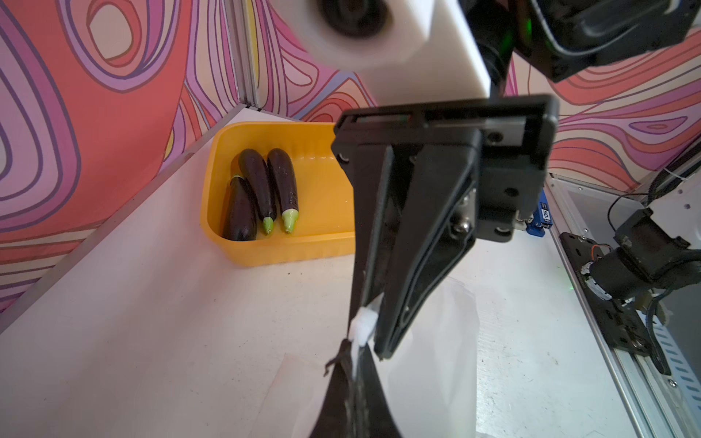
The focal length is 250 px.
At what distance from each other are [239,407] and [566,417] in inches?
14.35

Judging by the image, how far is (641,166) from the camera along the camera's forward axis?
56.3 centimetres

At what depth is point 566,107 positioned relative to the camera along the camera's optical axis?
512 mm

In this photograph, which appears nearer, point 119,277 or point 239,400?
point 239,400

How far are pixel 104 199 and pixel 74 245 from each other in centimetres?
6.7

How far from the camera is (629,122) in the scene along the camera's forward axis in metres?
0.510

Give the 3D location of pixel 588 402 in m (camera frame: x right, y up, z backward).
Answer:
(0.287, -0.214, -0.297)

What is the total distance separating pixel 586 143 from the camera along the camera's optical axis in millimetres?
554

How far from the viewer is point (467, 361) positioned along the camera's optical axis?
30.4 centimetres

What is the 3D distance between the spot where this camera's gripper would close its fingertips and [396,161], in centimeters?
7.8

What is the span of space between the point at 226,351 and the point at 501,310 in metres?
0.366

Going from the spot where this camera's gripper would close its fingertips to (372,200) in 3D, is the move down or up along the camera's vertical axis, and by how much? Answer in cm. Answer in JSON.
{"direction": "up", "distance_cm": 5.6}

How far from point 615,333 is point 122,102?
77.7 cm

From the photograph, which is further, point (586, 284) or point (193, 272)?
point (586, 284)

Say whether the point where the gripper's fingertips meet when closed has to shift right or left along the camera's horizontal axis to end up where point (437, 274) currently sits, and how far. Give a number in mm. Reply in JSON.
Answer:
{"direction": "right", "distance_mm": 40}

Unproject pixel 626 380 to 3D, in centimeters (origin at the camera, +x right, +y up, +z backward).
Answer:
(36.3, -20.5, -32.3)

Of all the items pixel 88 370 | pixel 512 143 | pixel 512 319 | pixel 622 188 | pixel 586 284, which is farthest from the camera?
pixel 622 188

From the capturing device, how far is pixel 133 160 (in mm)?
384

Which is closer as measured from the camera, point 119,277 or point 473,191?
point 473,191

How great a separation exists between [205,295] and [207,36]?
0.462m

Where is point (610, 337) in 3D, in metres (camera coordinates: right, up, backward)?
(0.369, -0.164, -0.349)

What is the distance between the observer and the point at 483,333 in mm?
330

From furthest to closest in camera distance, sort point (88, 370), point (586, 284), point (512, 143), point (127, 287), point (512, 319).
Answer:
point (586, 284), point (512, 319), point (127, 287), point (88, 370), point (512, 143)

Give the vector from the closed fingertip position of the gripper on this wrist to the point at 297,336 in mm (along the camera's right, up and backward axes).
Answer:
(-64, -84, -193)

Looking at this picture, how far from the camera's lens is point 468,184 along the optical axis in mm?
97

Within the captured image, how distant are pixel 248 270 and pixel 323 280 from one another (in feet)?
0.336

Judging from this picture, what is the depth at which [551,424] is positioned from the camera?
10.88 inches
